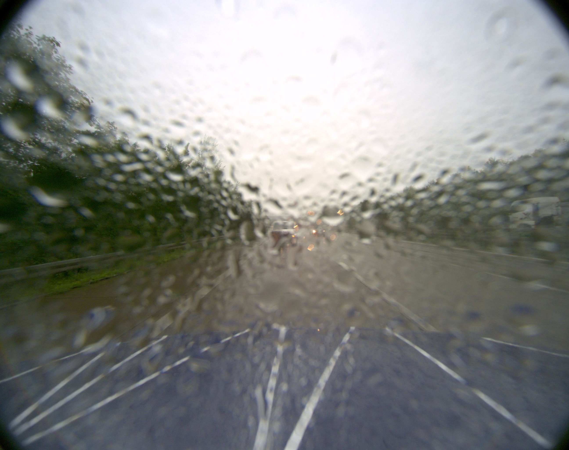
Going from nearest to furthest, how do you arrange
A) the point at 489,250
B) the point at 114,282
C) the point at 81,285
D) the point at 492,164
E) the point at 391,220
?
the point at 81,285 → the point at 114,282 → the point at 489,250 → the point at 492,164 → the point at 391,220

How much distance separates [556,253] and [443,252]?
11.5 ft

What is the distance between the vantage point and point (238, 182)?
137ft

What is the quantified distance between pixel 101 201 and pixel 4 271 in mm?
4623

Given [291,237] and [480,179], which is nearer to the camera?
[291,237]

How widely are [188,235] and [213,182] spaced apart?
6.35 meters

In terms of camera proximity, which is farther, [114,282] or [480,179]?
[480,179]

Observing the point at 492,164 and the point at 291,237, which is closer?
the point at 291,237

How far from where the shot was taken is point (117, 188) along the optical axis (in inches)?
486

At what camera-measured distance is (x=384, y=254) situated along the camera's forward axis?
9660mm

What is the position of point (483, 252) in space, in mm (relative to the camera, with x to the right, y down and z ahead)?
(9273, 1164, 9378)

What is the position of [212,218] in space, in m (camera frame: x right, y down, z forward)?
(-10.98, -1.27, 30.02)

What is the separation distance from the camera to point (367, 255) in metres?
9.53

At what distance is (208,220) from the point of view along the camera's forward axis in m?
26.1

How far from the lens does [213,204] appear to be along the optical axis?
85.8 ft

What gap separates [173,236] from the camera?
1746 centimetres

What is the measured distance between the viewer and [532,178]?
3273 cm

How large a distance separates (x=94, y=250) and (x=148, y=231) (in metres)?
3.70

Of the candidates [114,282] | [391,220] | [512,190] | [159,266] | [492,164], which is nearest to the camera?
[114,282]

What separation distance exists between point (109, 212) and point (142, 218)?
5.81 feet

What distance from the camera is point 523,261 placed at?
730 cm

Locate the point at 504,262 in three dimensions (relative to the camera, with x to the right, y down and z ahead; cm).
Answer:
(787, 128, 719)

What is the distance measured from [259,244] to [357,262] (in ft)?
38.7
